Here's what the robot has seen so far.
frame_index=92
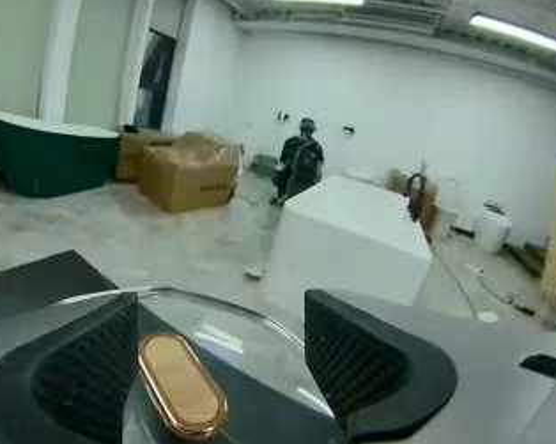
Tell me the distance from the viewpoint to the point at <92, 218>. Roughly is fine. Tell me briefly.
Estimated at 1.7 meters.
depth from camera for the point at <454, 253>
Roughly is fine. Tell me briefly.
It's 3.0 meters away.
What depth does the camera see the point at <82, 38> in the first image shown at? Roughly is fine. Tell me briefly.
I'd estimate 1.9 meters.
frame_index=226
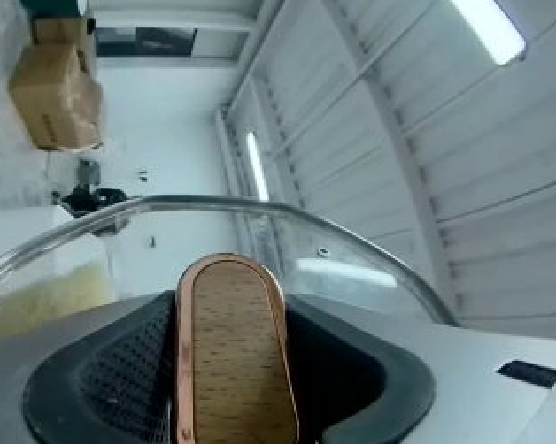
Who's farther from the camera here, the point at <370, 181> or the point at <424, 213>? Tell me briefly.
I'd go with the point at <370, 181>.
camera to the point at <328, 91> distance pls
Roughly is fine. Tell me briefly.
Roughly 2.7 meters.
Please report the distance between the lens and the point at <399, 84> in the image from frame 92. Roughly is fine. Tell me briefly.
Close to 3.7 meters.
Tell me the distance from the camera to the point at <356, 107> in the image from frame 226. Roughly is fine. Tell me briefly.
Close to 2.4 meters.
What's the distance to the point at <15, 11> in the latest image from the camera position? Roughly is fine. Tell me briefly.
It's about 1.0 meters away.
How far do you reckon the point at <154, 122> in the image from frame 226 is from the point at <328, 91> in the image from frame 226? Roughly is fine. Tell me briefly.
About 3.3 meters, straight-line.
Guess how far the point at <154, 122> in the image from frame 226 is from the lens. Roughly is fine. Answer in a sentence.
The camera is 4.3 meters from the point at <154, 122> in the image from frame 226.
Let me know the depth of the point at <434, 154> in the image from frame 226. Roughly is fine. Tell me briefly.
Roughly 1.9 meters.
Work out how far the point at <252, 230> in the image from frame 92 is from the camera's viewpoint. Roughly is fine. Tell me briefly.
Roughly 2.4 meters from the viewpoint.
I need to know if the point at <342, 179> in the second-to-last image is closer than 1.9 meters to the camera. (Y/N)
N
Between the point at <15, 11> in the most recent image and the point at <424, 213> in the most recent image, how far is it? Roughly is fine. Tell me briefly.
Approximately 3.5 meters.
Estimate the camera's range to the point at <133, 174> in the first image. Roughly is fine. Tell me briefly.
Roughly 2.4 meters.
